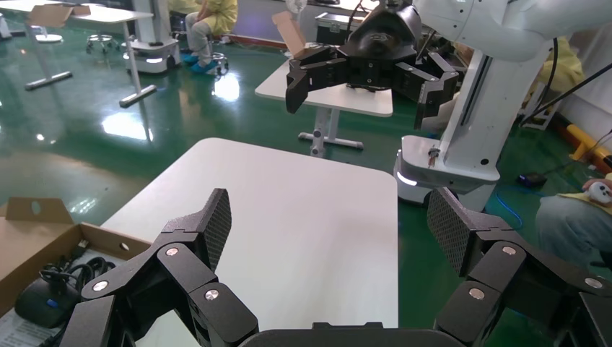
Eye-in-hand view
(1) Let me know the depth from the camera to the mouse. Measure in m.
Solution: 0.44 m
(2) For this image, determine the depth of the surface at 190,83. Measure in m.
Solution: 3.72 m
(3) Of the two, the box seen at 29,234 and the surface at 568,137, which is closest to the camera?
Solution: the box seen at 29,234
